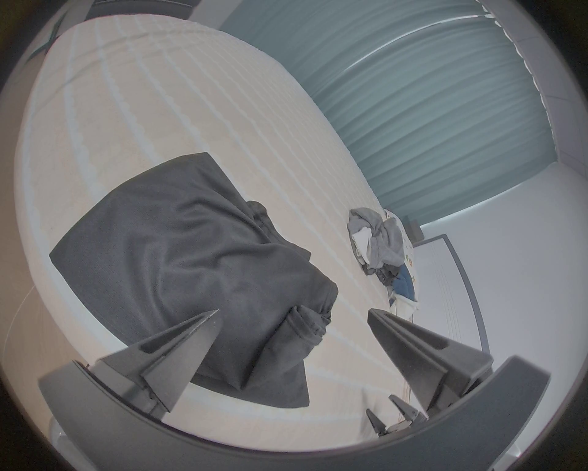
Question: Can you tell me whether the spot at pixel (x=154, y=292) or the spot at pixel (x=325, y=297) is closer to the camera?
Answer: The spot at pixel (x=154, y=292).

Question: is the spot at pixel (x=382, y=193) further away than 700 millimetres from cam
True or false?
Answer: True.

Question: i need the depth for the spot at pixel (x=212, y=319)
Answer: 83 millimetres.

